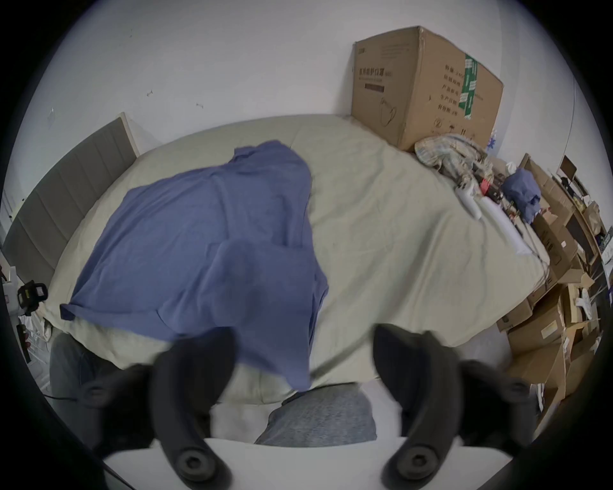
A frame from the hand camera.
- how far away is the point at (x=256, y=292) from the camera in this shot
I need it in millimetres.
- about 226 millimetres
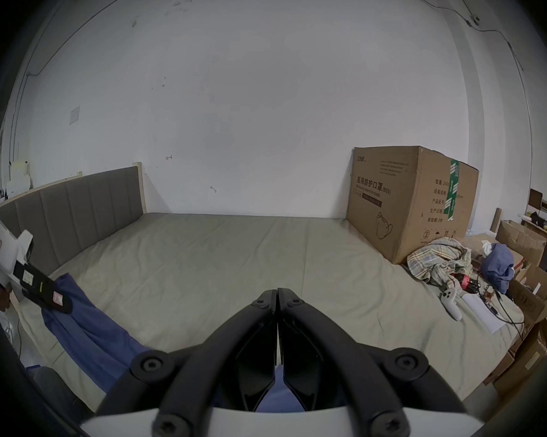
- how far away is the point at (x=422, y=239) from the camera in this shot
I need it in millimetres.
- about 595 millimetres
